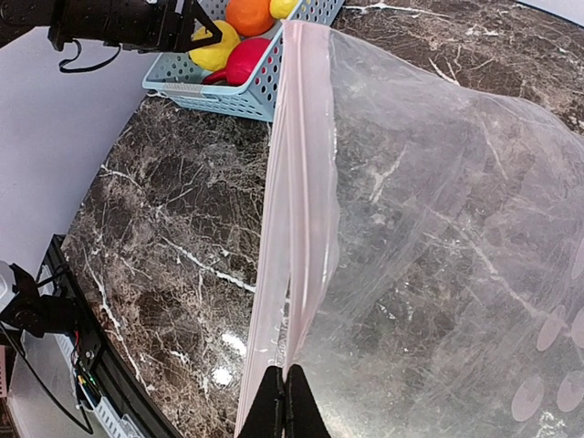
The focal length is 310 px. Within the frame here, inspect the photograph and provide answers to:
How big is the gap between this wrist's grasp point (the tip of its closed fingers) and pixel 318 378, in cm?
19.5

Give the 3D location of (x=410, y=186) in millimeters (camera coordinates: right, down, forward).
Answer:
(119, -31, 278)

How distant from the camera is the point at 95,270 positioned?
44.2cm

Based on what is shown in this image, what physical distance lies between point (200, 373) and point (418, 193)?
0.971 ft

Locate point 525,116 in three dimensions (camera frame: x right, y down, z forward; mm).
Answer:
(246, -105, 241)

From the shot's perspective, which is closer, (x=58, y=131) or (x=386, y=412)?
(x=386, y=412)

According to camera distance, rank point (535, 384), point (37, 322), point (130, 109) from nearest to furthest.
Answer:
point (535, 384) < point (37, 322) < point (130, 109)

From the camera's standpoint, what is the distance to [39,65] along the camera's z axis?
0.38 m

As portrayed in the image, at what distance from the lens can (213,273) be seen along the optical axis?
341mm

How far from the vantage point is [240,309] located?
1.032 ft

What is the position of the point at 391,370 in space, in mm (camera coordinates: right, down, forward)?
(93, 131, 238)

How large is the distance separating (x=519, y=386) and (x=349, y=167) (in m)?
0.27

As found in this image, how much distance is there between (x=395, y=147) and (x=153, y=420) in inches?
16.90

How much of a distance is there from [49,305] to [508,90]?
66.8 centimetres

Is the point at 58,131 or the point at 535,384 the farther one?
the point at 58,131

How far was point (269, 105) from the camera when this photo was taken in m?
0.34

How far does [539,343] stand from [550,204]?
0.408 feet

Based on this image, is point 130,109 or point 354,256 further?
point 130,109

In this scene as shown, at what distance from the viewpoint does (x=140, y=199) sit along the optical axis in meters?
0.44

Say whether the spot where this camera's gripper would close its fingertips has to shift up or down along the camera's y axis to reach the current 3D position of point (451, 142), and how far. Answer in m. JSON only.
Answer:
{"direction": "up", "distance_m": 0.126}

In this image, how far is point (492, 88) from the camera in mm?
264

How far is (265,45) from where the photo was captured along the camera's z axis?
0.32m

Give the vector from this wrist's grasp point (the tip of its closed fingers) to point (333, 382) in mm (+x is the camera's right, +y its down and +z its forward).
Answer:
(45, 96, 161)

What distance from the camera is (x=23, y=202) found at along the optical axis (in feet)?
1.51

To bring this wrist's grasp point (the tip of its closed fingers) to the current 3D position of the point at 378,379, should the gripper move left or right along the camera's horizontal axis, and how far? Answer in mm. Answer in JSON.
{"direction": "right", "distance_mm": 82}

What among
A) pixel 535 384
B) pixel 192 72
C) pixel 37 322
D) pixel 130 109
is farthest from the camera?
pixel 130 109

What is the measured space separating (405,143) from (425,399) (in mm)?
239
